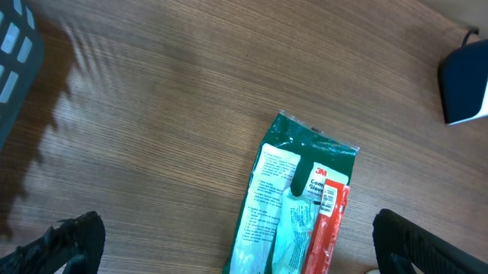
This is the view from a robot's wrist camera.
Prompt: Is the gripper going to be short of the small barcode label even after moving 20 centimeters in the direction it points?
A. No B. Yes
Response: A

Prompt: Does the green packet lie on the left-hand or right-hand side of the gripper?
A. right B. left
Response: A

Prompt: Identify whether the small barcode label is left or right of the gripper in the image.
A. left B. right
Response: B

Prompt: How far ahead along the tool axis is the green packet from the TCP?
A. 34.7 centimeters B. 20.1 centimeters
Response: B

